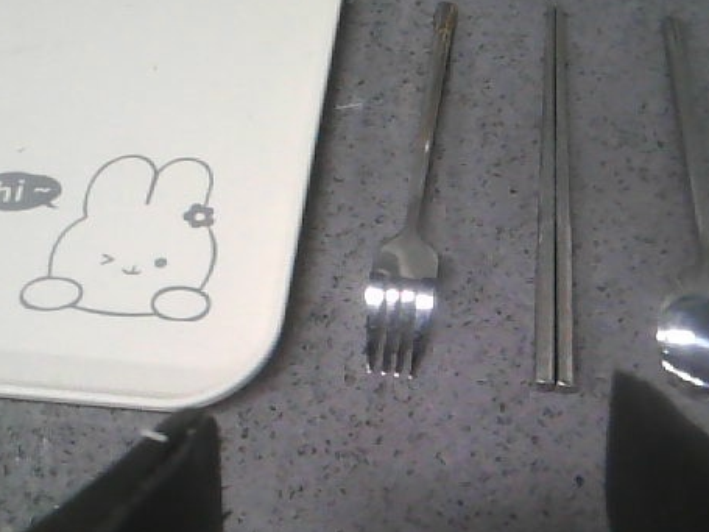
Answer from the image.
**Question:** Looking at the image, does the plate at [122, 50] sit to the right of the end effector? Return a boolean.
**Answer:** false

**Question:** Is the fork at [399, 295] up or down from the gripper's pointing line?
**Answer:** down

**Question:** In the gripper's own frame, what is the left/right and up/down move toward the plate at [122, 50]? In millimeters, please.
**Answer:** left: 128 mm, up: 33 mm

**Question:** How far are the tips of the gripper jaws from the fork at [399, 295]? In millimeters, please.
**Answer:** 162 mm

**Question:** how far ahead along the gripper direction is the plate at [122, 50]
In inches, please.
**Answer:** 9.8 in

